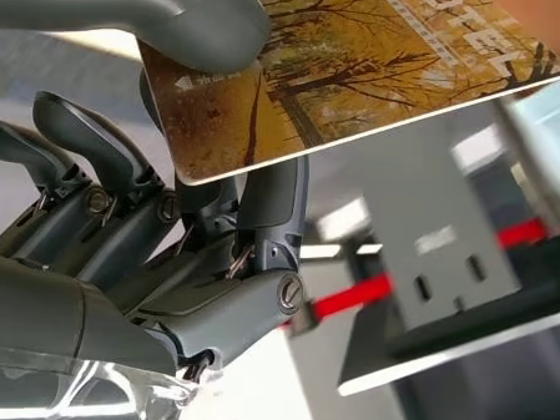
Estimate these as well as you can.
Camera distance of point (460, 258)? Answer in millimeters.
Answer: I'd estimate 918 millimeters.
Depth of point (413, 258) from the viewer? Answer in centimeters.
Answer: Maybe 95.2 centimeters.
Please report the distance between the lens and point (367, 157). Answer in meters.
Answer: The depth is 1.053 meters.
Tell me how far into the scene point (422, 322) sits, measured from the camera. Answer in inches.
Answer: 35.9 inches from the camera.
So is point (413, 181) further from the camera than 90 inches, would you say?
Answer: no
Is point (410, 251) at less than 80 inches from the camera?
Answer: yes
